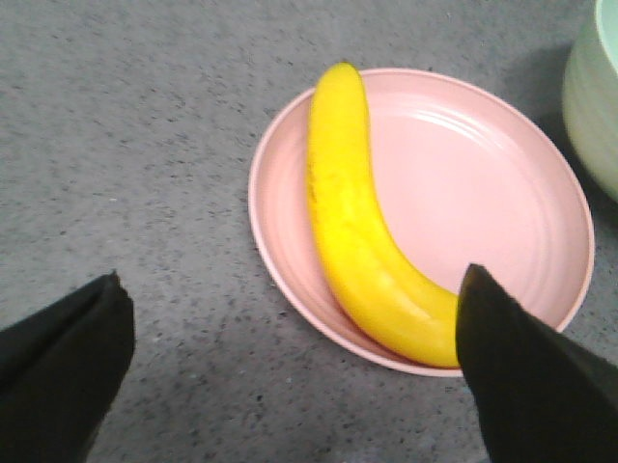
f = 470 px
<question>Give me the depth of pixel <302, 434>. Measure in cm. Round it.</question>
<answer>Looks like 23 centimeters.</answer>
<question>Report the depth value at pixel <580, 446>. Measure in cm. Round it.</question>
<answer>Pixel <580, 446> sits about 7 centimeters away.</answer>
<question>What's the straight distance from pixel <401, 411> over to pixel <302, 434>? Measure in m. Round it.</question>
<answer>Around 0.05 meters.</answer>
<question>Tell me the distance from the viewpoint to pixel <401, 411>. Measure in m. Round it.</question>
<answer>I'd estimate 0.23 meters.</answer>
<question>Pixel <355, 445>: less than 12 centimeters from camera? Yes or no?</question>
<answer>no</answer>
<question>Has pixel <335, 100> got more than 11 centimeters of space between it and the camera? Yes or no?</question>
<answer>yes</answer>
